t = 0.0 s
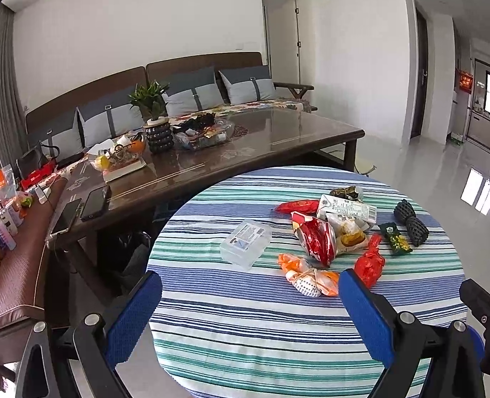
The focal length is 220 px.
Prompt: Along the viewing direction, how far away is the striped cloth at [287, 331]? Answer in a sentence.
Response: Looking through the camera, the striped cloth at [287, 331] is about 10.0 inches away.

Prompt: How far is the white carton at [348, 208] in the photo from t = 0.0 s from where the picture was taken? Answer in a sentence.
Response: The camera sees the white carton at [348, 208] in the photo from t = 0.0 s at a depth of 15.4 inches.

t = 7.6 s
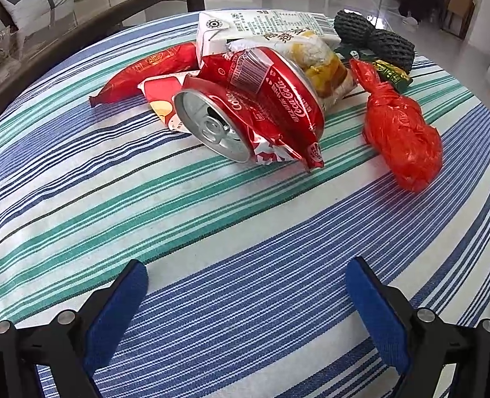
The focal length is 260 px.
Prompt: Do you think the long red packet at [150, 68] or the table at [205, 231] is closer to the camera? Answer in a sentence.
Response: Of the long red packet at [150, 68] and the table at [205, 231], the lower depth value goes to the table.

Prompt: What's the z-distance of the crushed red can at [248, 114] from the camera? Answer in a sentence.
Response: The crushed red can at [248, 114] sits 4.6 inches from the camera.

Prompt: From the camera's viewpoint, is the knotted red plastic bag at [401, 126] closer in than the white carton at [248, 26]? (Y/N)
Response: Y

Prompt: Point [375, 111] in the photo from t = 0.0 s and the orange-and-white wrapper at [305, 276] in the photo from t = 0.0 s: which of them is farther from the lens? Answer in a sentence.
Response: Of point [375, 111] in the photo from t = 0.0 s and the orange-and-white wrapper at [305, 276] in the photo from t = 0.0 s, the more distant from the viewpoint is point [375, 111] in the photo from t = 0.0 s.

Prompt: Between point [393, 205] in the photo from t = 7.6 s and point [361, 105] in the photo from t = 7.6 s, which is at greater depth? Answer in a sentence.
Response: Comparing point [393, 205] in the photo from t = 7.6 s with point [361, 105] in the photo from t = 7.6 s, the object at greater depth is point [361, 105] in the photo from t = 7.6 s.

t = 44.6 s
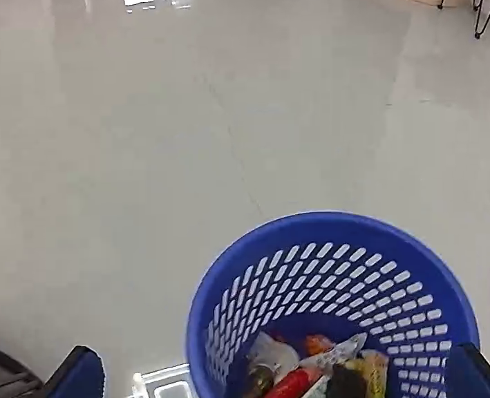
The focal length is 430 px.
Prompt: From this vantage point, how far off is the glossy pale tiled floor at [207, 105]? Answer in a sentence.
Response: Along the camera's viewing axis, the glossy pale tiled floor at [207, 105] is 38.6 inches out.

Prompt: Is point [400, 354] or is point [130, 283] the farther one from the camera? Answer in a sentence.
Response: Measured from the camera, the farther of point [400, 354] and point [130, 283] is point [130, 283].

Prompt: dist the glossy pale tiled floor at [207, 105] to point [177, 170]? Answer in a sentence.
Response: The segment joining the glossy pale tiled floor at [207, 105] and point [177, 170] has a length of 9.1 inches.

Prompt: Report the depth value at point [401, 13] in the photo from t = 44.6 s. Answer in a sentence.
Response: The distance between the camera and point [401, 13] in the photo from t = 44.6 s comes out to 55.9 inches.

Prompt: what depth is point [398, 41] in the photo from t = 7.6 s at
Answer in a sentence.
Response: The depth at point [398, 41] in the photo from t = 7.6 s is 8.8 inches.

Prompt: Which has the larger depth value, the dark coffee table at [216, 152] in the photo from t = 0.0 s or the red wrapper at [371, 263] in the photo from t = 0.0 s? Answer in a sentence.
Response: Measured from the camera, the farther of the dark coffee table at [216, 152] in the photo from t = 0.0 s and the red wrapper at [371, 263] in the photo from t = 0.0 s is the dark coffee table.

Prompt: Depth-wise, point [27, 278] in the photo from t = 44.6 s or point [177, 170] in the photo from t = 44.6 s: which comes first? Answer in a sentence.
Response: Of the two, point [27, 278] in the photo from t = 44.6 s and point [177, 170] in the photo from t = 44.6 s, the one nearest the camera is point [27, 278] in the photo from t = 44.6 s.

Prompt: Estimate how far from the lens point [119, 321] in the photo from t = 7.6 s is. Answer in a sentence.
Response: Along the camera's viewing axis, point [119, 321] in the photo from t = 7.6 s is 3.2 inches out.

